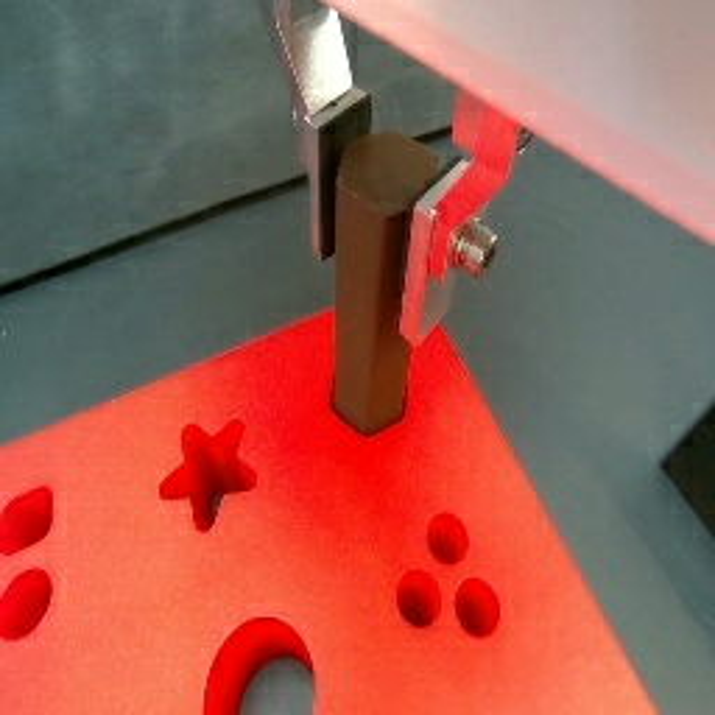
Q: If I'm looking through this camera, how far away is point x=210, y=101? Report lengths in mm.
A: 318
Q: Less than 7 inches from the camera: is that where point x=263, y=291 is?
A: no
